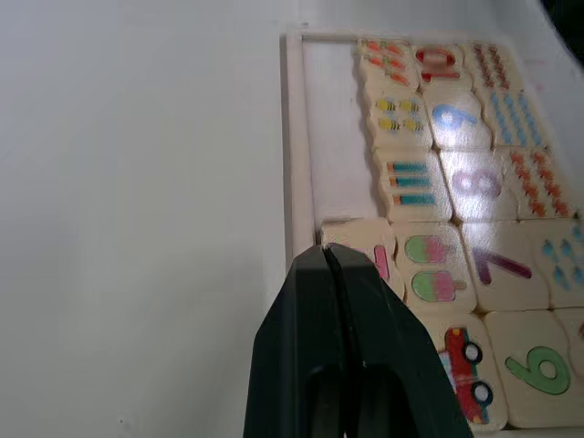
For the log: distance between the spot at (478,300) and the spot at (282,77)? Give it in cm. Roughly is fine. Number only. 13
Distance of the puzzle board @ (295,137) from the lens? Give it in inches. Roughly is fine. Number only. 6
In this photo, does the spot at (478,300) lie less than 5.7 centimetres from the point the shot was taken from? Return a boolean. False
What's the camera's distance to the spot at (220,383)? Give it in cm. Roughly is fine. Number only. 11
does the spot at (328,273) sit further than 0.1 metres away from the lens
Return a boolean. False
